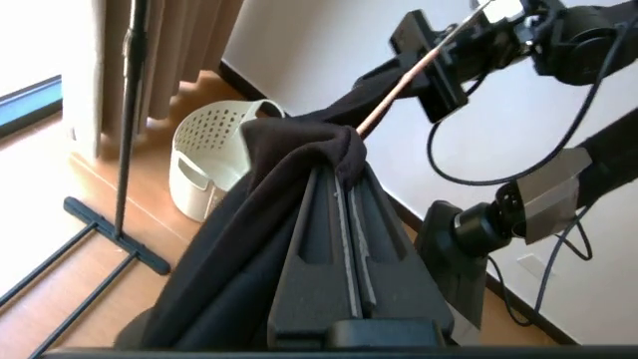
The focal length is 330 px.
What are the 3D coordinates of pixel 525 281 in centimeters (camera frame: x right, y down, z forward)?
(113.8, 55.2, 171.8)

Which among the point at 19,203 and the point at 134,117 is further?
the point at 19,203

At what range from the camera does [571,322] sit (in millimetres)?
1720

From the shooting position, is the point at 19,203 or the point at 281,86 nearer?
the point at 19,203

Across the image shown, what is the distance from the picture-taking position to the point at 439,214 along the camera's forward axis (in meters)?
0.638

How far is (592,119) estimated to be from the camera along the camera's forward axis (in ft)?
3.751

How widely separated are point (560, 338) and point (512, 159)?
1.196 metres

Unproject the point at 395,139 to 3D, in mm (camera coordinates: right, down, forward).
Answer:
(384, -196, 1550)

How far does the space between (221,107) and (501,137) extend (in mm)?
1144

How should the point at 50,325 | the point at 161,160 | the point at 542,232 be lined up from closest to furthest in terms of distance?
the point at 542,232 < the point at 50,325 < the point at 161,160

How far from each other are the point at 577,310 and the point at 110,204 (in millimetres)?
2267

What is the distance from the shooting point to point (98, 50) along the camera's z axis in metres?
0.959

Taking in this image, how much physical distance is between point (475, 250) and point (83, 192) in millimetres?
1266

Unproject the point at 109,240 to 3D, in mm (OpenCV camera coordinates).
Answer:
(-710, 211, 1102)

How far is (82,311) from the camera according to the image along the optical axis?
3.147ft

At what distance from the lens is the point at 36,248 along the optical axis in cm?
99.5

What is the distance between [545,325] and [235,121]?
2010mm

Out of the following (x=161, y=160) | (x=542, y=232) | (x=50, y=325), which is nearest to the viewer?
(x=542, y=232)

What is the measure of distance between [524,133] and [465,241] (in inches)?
37.46

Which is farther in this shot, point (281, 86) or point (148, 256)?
point (281, 86)

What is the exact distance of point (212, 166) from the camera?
4.570ft

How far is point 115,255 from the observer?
42.75 inches

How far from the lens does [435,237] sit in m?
0.596
